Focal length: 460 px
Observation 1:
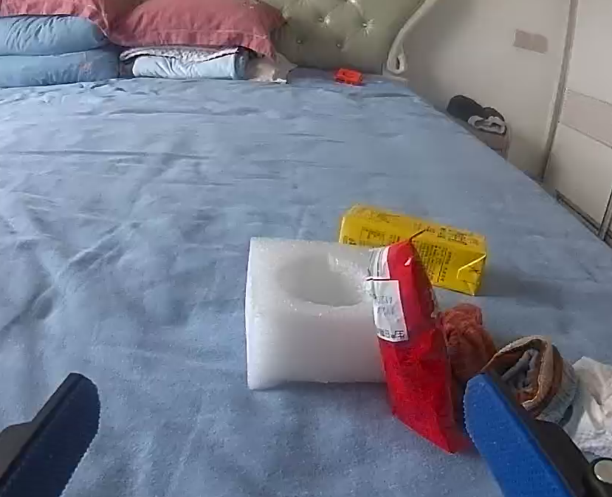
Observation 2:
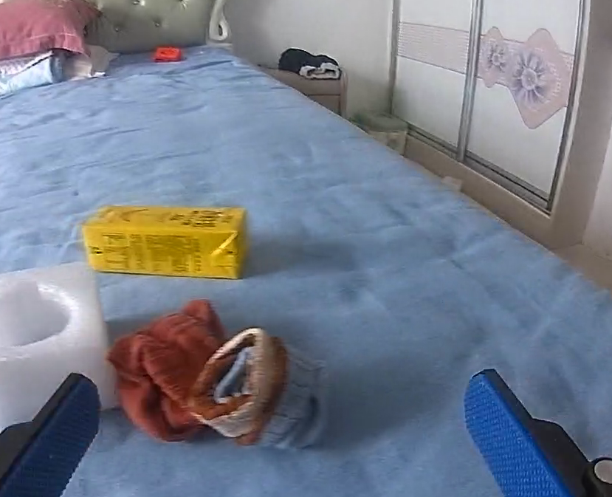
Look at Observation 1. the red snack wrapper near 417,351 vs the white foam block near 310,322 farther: The white foam block.
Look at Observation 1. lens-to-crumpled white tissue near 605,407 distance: 19.3cm.
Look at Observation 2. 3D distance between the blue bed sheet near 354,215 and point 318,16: 196.5cm.
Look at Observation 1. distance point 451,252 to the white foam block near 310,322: 16.7cm.
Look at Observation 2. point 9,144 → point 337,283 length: 67.2cm.
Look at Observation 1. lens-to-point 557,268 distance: 42.5cm.
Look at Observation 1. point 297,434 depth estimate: 21.2cm.
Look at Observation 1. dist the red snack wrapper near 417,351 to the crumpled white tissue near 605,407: 11.8cm.
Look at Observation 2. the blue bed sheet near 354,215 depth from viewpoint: 43.7cm.
